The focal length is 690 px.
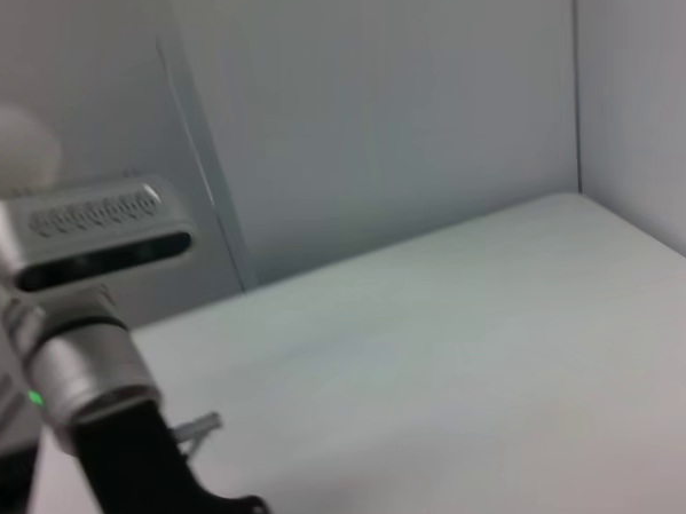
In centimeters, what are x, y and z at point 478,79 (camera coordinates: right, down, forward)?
(14.5, -19.1, 74.6)

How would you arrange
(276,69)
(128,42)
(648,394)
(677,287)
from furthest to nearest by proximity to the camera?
(128,42) → (276,69) → (677,287) → (648,394)

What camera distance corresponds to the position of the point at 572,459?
45.8 cm

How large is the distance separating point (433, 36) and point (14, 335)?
20.14 inches

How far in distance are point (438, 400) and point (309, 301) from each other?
0.726ft

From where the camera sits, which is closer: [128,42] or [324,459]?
[324,459]

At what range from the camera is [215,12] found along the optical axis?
0.674m

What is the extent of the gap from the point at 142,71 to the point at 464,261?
0.554 metres

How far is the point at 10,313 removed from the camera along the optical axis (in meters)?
0.382

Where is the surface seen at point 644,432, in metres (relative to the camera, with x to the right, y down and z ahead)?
(0.200, 0.116, 0.464)

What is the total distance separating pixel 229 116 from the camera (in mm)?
717

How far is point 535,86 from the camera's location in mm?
760

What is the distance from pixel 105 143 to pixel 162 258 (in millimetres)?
747

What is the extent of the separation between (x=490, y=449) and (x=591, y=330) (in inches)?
6.03

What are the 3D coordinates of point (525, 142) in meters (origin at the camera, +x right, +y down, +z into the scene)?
(0.206, -0.130, 0.787)

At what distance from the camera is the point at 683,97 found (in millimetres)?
581

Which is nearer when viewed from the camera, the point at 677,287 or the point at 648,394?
the point at 648,394

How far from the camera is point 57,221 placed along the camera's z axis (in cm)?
31.9

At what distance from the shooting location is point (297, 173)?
0.757 m

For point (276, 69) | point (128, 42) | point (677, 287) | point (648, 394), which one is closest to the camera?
point (648, 394)

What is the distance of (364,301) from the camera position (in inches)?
27.37

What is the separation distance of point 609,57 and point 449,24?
0.528 ft

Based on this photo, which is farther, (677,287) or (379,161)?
(379,161)
